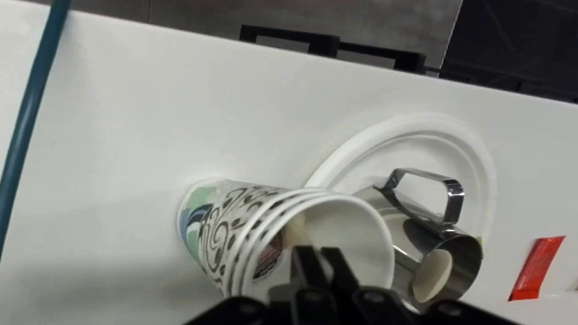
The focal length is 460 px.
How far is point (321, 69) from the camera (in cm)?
32.3
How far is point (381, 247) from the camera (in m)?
0.233
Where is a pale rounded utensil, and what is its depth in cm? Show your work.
Position in the image: (433, 274)
Edge pixels: (415, 298), (448, 252)
Size in pixels = sqrt((448 - 415)**2 + (298 - 252)**2) = 57 px
True size ~ 3.6 cm
Distance = focal length * true size / size in pixels = 460 * 3.6 / 57 = 29.1 cm
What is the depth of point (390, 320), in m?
0.115
